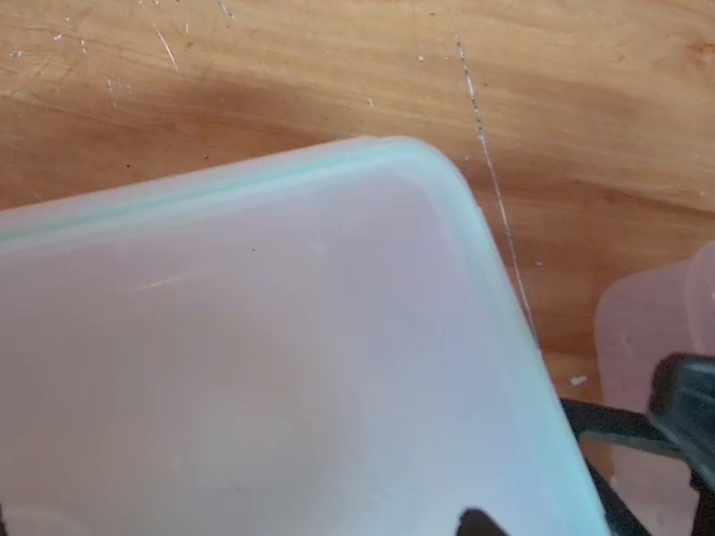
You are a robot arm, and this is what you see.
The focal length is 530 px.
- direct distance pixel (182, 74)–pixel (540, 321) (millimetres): 195
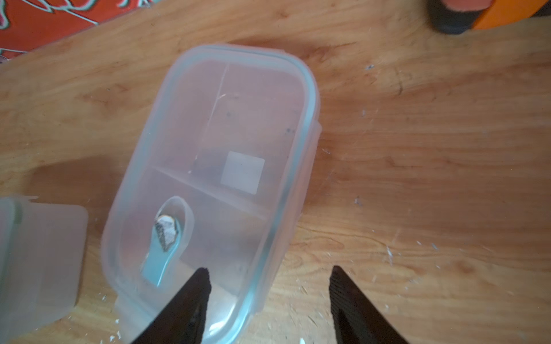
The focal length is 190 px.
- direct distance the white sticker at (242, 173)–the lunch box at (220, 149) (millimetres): 39
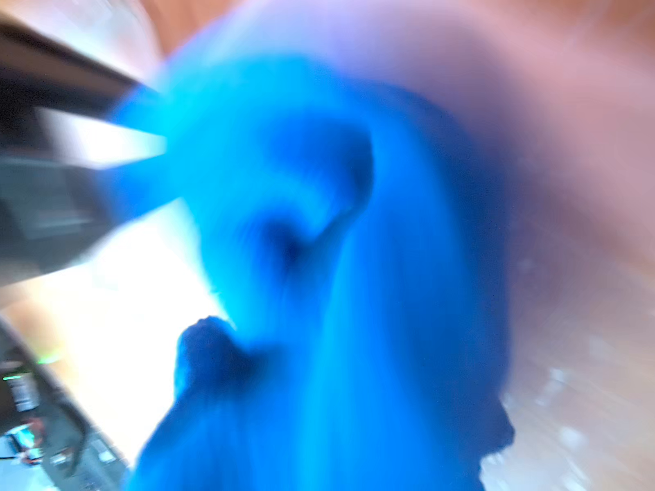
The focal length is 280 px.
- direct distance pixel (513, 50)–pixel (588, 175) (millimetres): 64
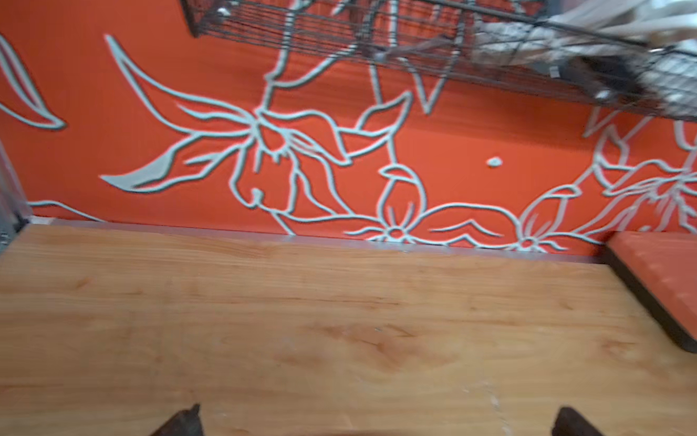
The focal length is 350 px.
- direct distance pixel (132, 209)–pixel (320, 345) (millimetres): 310
